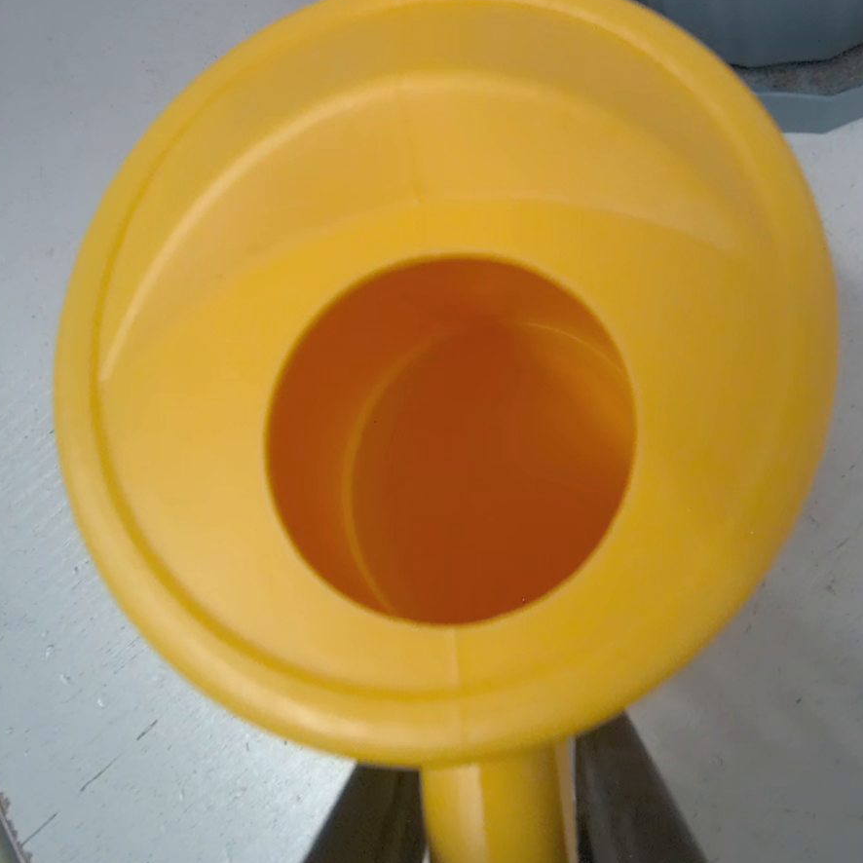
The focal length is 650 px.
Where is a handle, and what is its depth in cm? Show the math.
Position in the image: (491, 799)
Edges: (426, 831), (575, 825)
Span in the image = √((575 − 426)² + (831 − 825)²) = 149 px
Physical span ≈ 1.5 cm
Depth = focal length × physical span ÷ span in the image = 650 × 1.5 ÷ 149 = 6.5 cm
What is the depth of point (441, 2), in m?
0.078
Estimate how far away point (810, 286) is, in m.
0.069
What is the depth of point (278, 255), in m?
0.074
